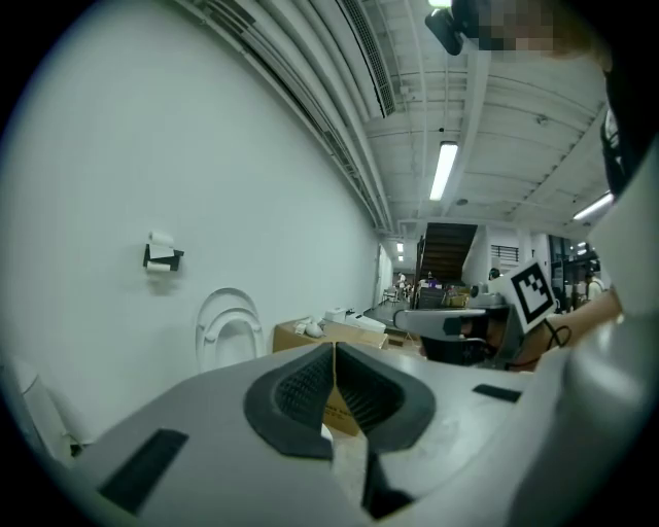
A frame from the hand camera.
In camera coordinates, pixel [239, 325] has a depth of 696 millimetres.
The picture puts pixel [258, 252] at a depth of 1008 millimetres.
Taking depth into account, pixel [368, 175] and pixel [234, 316] are 2253 millimetres apart.
From the look of it, pixel [456, 211] is 2677 millimetres from the camera.
Measured point to point, pixel [258, 252] and pixel [401, 236] are 4187 millimetres apart.
Pixel [401, 236] is farther from the camera than pixel [234, 316] by 3653 millimetres.
As for pixel [279, 251] and pixel [368, 175], the farther away is pixel [368, 175].
distance from pixel [239, 325] to pixel [279, 251] is roughly 643 millimetres
